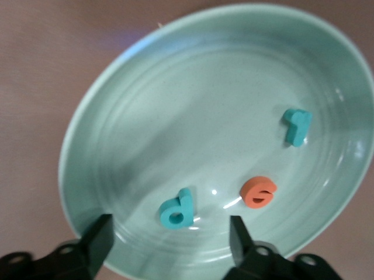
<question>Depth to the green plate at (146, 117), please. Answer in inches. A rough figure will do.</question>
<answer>I'd estimate 5 in.</answer>
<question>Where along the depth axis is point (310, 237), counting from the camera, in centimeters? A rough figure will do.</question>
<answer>The depth is 17 cm.</answer>
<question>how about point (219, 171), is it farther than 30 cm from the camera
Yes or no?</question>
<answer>No</answer>
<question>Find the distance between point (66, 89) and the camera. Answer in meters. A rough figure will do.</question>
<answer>I'd say 0.12 m.</answer>
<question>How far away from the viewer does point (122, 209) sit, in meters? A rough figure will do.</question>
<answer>About 0.15 m.</answer>
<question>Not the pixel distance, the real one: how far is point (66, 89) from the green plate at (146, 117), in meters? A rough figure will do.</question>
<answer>Around 0.05 m.</answer>
